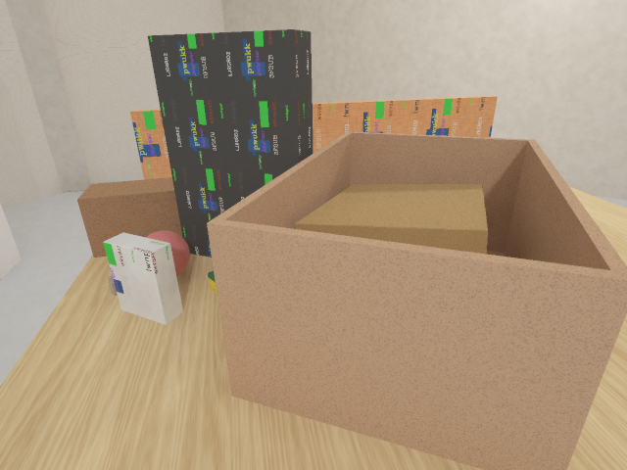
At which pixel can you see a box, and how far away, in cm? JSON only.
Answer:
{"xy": [144, 277], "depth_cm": 43.2}

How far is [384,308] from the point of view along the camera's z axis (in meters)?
0.262

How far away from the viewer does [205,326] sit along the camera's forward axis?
447 mm

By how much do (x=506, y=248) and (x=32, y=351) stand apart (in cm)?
61.6

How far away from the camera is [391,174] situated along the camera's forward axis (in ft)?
1.974

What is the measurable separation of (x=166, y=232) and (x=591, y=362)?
474mm

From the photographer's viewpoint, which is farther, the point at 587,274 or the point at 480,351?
the point at 480,351

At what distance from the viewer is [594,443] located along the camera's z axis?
0.306m

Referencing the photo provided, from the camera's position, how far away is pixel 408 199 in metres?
0.460

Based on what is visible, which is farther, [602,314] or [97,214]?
[97,214]

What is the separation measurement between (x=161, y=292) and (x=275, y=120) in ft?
0.785

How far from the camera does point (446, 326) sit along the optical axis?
0.823 ft

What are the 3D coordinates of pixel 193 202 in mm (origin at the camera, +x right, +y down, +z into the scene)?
(-174, -48, 569)

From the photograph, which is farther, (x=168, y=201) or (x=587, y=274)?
(x=168, y=201)

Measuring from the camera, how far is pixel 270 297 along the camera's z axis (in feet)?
0.957

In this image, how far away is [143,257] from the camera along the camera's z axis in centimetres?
41.9

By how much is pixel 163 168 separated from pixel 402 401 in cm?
91.3

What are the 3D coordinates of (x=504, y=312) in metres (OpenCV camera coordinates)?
(0.113, 0.046, 0.234)
